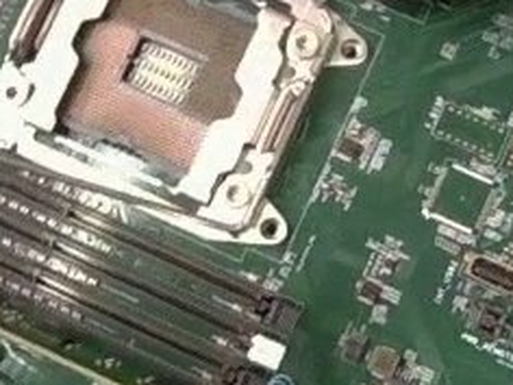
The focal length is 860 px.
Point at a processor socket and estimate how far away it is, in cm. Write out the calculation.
Location: (155, 81)
Endpoints: (24, 12), (293, 130)
Apparent span = √((293 - 24)² + (130 - 12)²) = 294 px
Real span ≈ 8.4 cm
Distance from the camera = focal length × real span / apparent span = 860 × 8.4 / 294 = 24.6 cm
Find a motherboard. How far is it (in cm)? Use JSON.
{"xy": [96, 166], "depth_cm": 24.4}
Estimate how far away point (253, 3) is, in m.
0.24
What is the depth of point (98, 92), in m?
0.24
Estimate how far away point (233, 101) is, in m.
0.24
